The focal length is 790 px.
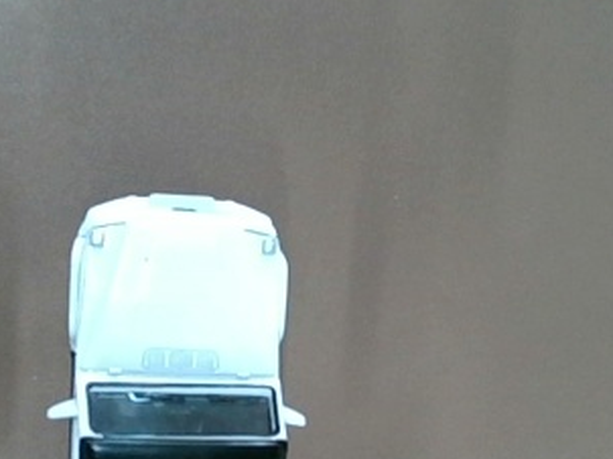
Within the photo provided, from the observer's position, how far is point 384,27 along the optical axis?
0.218 meters

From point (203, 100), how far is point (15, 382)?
8.7cm

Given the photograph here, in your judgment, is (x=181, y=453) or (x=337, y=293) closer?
(x=181, y=453)

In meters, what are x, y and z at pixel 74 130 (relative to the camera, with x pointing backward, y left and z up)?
(-0.196, 0.059, 0.025)

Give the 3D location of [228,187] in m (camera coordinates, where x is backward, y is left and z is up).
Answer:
(-0.206, 0.021, 0.011)

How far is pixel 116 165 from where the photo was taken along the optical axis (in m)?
0.199

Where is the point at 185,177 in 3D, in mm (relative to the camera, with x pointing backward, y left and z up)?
(-203, 31, 13)

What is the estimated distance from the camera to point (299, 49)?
0.211 metres

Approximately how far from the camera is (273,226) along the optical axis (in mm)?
190

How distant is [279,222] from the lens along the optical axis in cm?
21.0

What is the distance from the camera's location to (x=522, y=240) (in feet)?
0.749

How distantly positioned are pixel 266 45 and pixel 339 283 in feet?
0.213

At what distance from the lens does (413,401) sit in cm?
22.0

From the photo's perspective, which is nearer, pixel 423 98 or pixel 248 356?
pixel 248 356

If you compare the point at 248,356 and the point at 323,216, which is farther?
the point at 323,216

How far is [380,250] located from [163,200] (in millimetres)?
64

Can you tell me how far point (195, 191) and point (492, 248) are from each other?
0.274ft

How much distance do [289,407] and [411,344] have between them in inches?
1.49

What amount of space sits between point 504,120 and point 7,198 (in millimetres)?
134

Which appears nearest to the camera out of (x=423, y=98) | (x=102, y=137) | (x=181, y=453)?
(x=181, y=453)

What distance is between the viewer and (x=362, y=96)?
21.6 cm

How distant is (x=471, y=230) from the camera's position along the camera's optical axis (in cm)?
22.4

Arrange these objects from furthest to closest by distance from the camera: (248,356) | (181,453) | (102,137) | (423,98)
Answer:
(423,98), (102,137), (248,356), (181,453)
